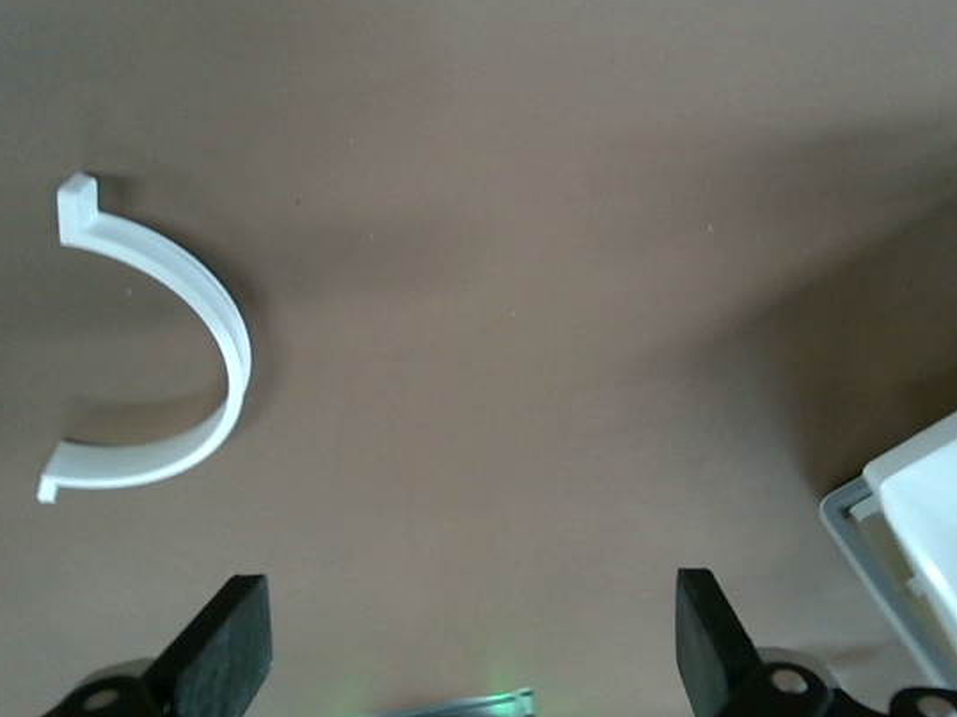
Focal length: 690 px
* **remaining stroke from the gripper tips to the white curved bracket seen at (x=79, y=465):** 220 mm.
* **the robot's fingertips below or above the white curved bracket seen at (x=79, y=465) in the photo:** Below.
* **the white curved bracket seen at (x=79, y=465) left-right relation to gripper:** Left.
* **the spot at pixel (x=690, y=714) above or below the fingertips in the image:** Below.
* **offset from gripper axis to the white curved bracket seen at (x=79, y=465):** Left: 241 mm, down: 36 mm.
